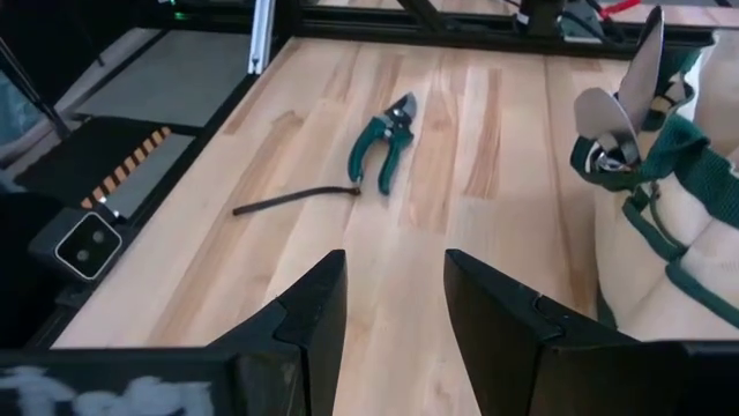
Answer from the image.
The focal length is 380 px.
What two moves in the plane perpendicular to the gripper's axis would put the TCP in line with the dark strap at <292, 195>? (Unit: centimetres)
left: 8.4 centimetres; down: 6.3 centimetres
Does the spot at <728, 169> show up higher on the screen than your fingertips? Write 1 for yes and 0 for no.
1
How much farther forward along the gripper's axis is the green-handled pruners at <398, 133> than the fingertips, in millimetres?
306 millimetres
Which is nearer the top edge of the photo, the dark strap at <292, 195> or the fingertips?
the dark strap at <292, 195>
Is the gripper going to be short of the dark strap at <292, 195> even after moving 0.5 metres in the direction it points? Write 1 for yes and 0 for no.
0
